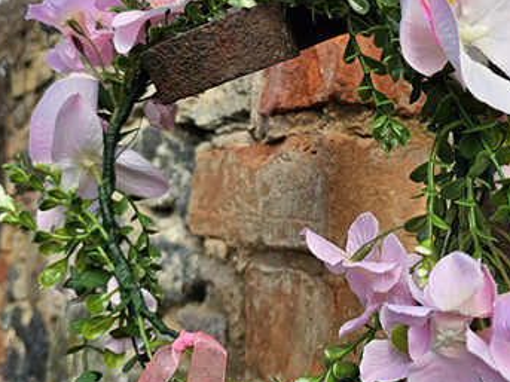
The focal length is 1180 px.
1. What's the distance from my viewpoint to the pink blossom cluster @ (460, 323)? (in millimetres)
493 mm
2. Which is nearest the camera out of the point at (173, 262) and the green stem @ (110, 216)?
The green stem @ (110, 216)
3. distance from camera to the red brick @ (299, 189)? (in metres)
0.732 m
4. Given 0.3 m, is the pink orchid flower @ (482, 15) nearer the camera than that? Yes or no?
No
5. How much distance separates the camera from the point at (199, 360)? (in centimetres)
61.6 cm
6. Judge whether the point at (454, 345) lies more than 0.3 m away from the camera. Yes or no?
Yes
